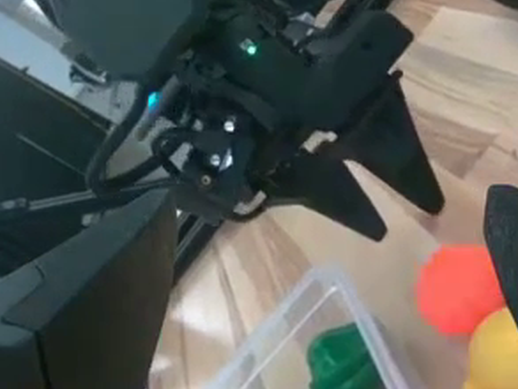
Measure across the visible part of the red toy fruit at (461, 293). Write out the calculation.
Real span ≈ 4.8 cm
Edges: (461, 246), (461, 335)
Apparent span = 335 − 246 = 89 px
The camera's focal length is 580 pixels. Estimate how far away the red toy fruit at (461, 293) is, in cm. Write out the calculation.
Distance from the camera = focal length × real span / apparent span = 580 × 4.8 / 89 = 31.3 cm
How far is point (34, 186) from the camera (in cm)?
400.2
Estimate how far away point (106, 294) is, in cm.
7.4
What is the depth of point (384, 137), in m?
0.300
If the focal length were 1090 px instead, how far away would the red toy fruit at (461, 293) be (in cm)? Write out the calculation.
Distance from the camera = focal length × real span / apparent span = 1090 × 4.8 / 89 = 58.8 cm
